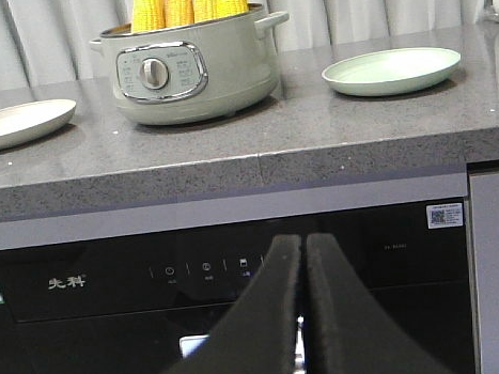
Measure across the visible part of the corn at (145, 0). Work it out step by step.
Actual size ≈ 4.4 cm
Opposite edges: (133, 0), (162, 0)
Apparent size = 162 − 133 = 29 px
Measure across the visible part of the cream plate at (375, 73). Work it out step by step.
Actual size ≈ 17.7 cm
Opposite edges: (327, 81), (458, 62)
Apparent size = √((458 − 327)² + (81 − 62)²) = 132 px
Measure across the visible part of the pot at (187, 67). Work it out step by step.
Actual size ≈ 22.7 cm
Opposite edges: (111, 80), (274, 54)
Apparent size = √((274 − 111)² + (80 − 54)²) = 165 px
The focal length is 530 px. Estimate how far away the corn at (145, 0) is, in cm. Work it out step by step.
Depth = focal length × actual size / apparent size = 530 × 4.4 / 29 = 80.4 cm
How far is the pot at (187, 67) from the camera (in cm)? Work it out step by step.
Depth = focal length × actual size / apparent size = 530 × 22.7 / 165 = 72.9 cm
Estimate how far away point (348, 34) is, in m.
1.179
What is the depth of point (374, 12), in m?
1.145
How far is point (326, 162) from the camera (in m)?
0.581
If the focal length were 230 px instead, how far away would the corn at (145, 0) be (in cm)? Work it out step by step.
Depth = focal length × actual size / apparent size = 230 × 4.4 / 29 = 34.9 cm
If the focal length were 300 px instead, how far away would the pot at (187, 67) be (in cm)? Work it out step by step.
Depth = focal length × actual size / apparent size = 300 × 22.7 / 165 = 41.3 cm
